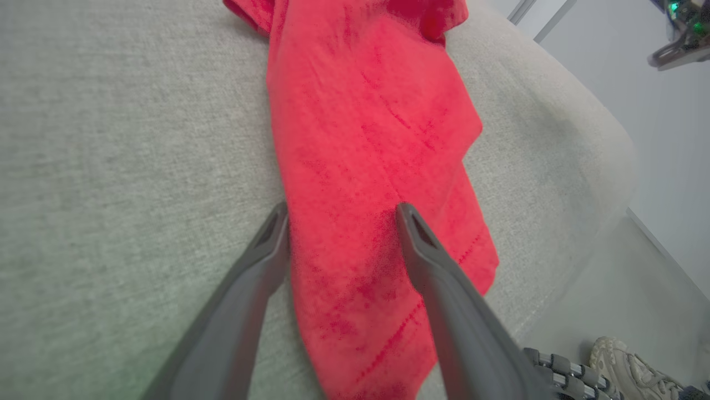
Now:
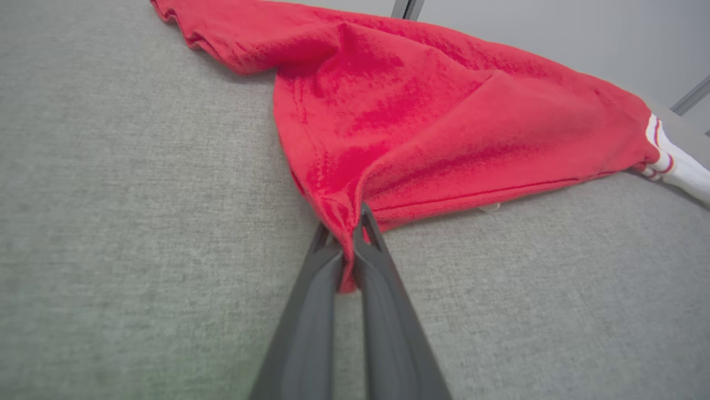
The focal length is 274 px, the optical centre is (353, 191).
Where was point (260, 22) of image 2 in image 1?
out of view
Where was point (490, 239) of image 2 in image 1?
[174, 102]
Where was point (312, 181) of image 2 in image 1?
moved
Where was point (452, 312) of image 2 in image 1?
[74, 187]
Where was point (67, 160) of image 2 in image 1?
out of view
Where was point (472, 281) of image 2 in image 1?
[124, 148]
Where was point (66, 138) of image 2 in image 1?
out of view
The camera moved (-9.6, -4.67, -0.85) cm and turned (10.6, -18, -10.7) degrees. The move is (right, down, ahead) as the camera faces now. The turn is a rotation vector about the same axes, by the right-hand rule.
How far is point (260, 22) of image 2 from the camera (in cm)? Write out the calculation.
Match in image 1: out of view, so can't triangulate
Estimated depth ≈ 21.0 cm
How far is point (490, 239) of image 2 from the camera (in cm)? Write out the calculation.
Match in image 1: (174, 102)
Lens distortion: small
With the camera's turn undone = (174, 102) rotated by (-10.6, 18, 10.7) degrees = (295, 144)
Parallax in x = 295 - 490 = -195 px
Pixels from centre = 295 - 353 = -58 px
Depth = (focal length × move right - pixels from centre × move ahead) / parallax = (274 × (-9.6) - (-58) × (-0.85)) / (-195) = (-2630.4 - 49.3) / (-195) = -2679.7 / (-195) = 13.7 cm
